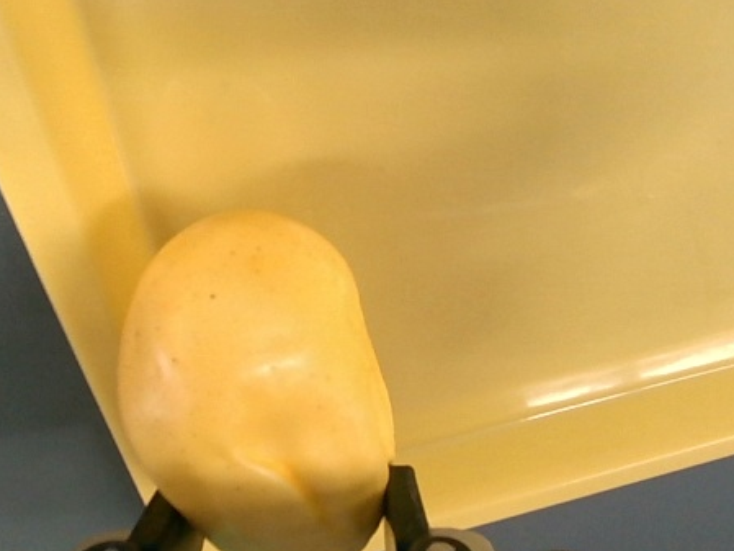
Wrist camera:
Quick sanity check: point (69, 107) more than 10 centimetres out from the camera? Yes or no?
yes
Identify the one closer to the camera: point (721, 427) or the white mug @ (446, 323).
no white mug in this image
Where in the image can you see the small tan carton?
can't see any small tan carton
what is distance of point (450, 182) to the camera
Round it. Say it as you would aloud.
twenty centimetres
